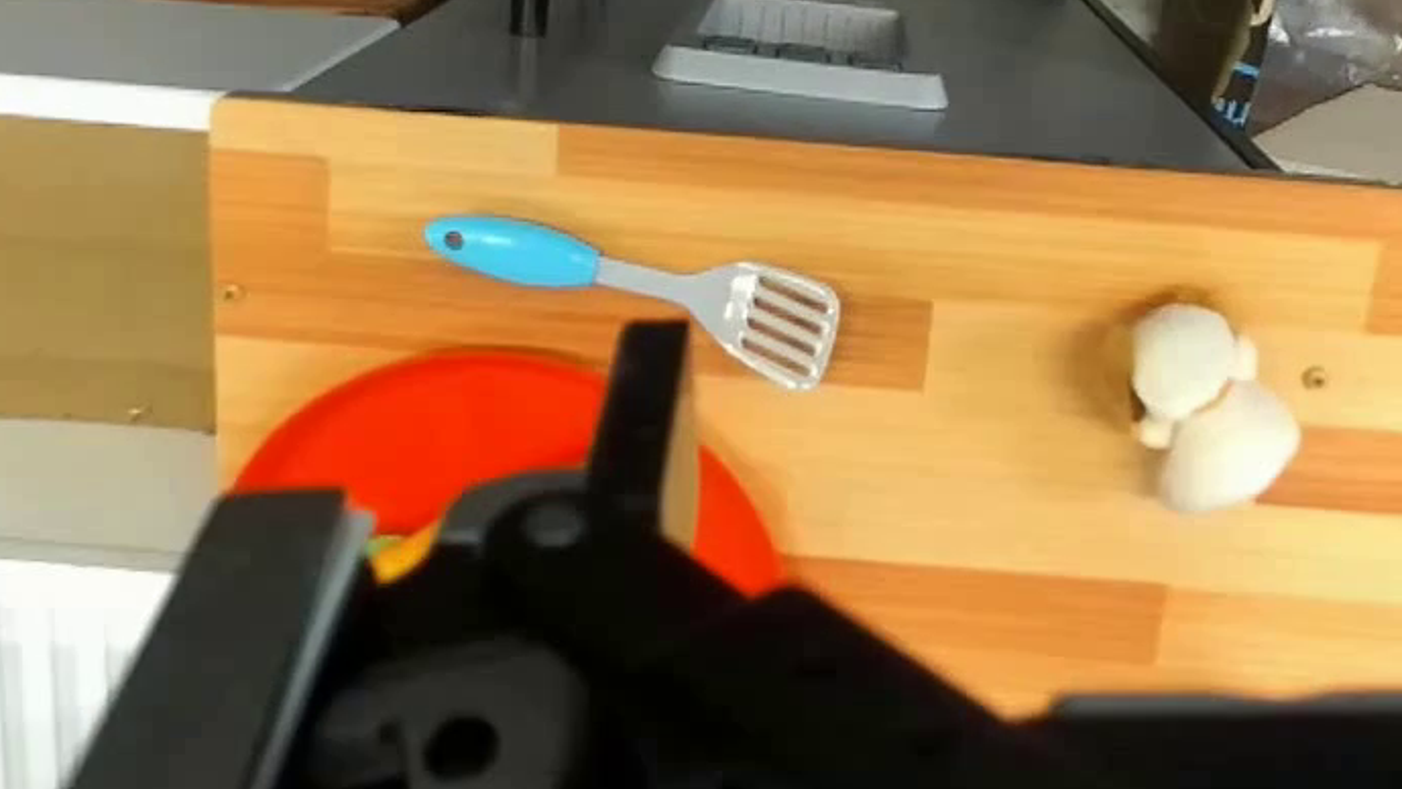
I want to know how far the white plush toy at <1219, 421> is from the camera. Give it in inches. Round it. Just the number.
17
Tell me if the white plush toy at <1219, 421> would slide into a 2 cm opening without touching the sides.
No
